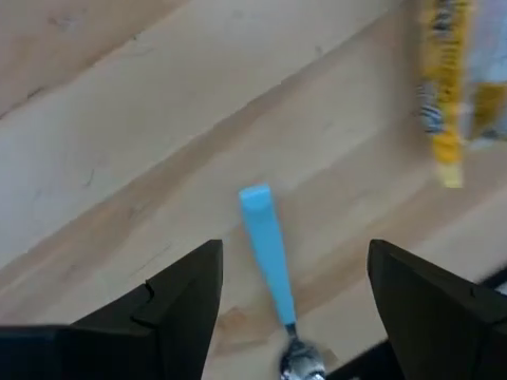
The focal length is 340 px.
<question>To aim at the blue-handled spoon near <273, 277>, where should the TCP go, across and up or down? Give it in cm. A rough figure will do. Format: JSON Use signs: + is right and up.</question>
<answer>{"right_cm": -1, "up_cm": -5}</answer>
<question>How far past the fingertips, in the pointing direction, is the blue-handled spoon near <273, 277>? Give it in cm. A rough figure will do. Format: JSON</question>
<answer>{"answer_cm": 6}</answer>
